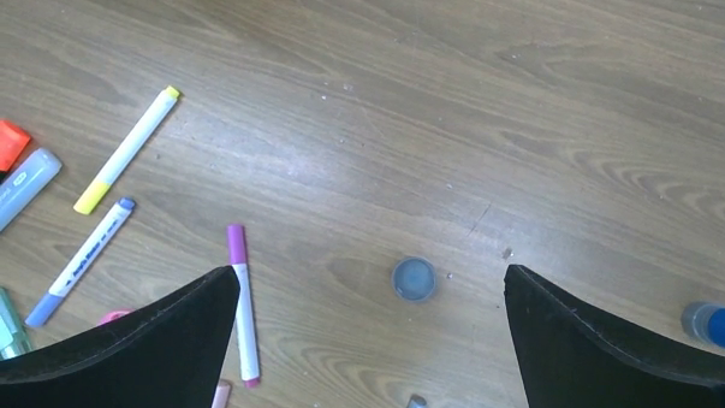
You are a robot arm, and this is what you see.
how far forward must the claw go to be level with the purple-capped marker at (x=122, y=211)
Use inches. 6.2 inches
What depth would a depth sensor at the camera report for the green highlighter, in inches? 14.2 inches
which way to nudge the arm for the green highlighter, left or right Left
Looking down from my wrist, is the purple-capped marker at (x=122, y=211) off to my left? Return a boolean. True
